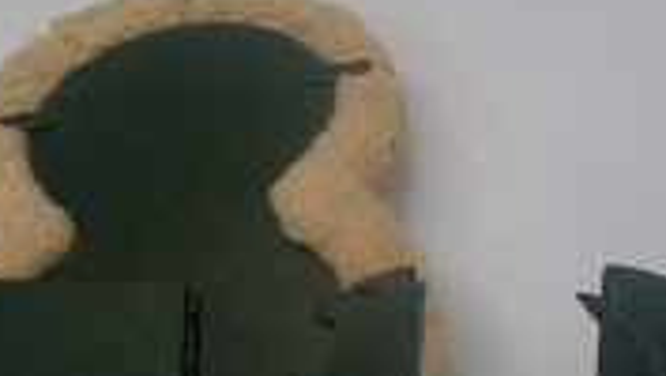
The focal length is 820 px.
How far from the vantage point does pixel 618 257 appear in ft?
0.77

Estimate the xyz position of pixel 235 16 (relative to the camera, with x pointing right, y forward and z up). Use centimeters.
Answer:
(-3.1, 28.4, 5.6)

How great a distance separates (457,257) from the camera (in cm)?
24.1

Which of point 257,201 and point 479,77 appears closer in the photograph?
point 257,201

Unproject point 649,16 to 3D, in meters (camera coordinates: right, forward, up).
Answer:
(0.121, 0.309, 0.066)

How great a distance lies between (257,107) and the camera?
25.0 cm

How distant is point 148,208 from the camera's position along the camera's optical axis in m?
0.23

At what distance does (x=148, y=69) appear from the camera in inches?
10.59

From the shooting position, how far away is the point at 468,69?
11.69 inches

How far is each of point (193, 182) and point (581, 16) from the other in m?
0.17

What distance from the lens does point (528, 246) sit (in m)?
0.24

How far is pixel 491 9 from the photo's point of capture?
32.1cm

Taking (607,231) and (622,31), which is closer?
(607,231)

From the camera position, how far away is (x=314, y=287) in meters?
0.20

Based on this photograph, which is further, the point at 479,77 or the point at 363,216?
the point at 479,77

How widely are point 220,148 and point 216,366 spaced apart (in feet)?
0.24

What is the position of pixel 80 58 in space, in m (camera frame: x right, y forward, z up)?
(-0.077, 0.273, 0.040)

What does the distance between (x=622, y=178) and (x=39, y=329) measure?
0.17 metres

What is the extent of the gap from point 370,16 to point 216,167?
0.12m

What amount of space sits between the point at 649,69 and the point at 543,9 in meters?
0.05

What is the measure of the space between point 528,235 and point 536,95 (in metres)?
0.06
